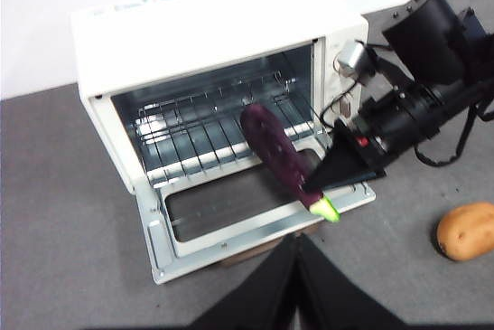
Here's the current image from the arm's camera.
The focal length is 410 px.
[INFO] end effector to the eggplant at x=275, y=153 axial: 37.4 cm
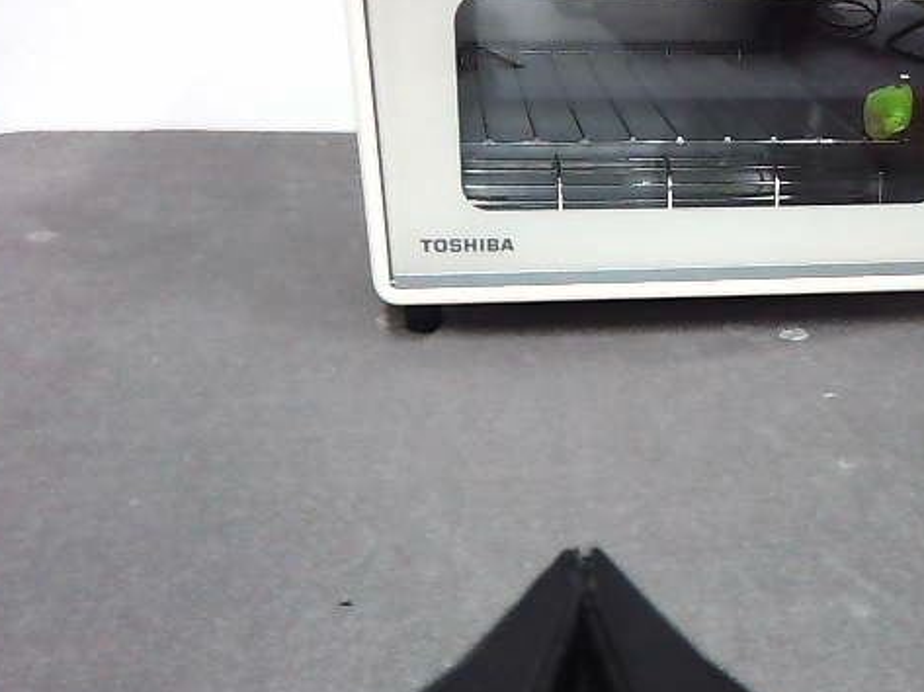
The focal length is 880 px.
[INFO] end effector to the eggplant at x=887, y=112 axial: 31.2 cm
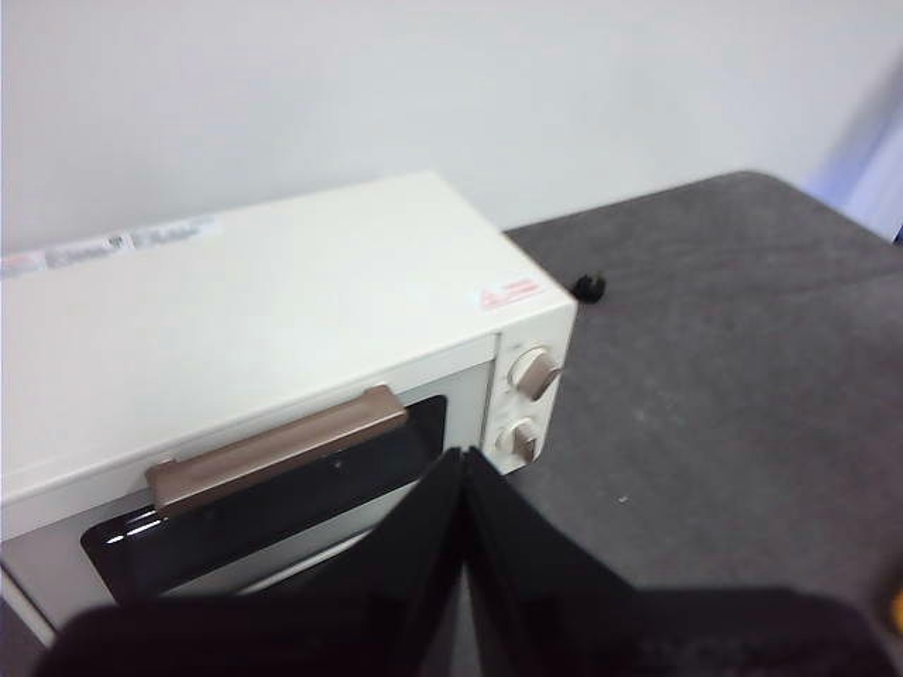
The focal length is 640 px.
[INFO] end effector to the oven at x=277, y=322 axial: 26.7 cm
